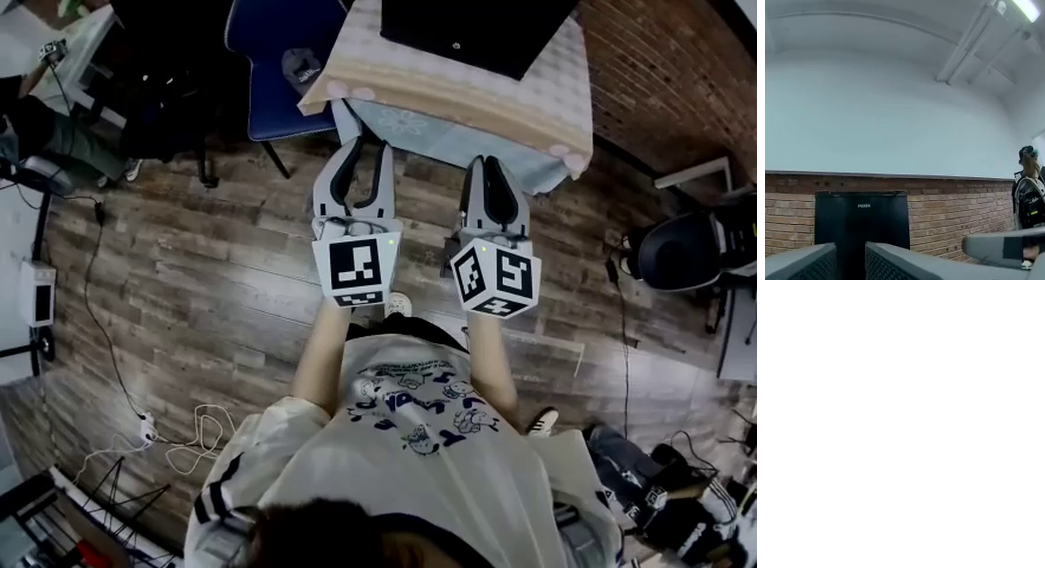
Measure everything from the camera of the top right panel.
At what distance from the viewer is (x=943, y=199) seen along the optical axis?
129.7 centimetres

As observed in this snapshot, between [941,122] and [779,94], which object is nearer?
[779,94]

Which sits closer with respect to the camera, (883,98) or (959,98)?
(883,98)

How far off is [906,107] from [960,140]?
0.669m

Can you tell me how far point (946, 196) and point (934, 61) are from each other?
6.328 ft

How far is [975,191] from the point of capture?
5.124 feet

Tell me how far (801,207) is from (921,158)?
105.3 centimetres

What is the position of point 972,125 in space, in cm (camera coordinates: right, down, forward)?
(86.2, -20.5, 189.6)

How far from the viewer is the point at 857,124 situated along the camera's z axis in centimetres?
113.2

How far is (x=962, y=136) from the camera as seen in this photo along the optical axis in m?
1.678

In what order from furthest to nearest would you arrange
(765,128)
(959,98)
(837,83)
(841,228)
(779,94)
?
(959,98)
(837,83)
(779,94)
(765,128)
(841,228)

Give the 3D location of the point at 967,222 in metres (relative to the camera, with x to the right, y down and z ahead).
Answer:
(0.693, 0.779, 1.312)

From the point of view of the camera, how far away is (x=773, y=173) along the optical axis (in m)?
0.717

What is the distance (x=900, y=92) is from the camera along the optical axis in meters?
1.584

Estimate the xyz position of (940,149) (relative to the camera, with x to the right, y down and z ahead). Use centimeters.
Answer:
(33.1, 8.1, 139.9)

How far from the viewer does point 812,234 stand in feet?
2.131

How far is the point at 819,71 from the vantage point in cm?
130.1

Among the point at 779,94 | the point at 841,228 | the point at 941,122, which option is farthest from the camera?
the point at 941,122

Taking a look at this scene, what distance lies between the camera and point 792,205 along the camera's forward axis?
26.78 inches

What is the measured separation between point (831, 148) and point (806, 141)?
0.202 meters

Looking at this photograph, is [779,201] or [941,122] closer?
[779,201]

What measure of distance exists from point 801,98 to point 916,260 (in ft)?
4.619

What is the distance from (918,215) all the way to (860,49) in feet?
6.884
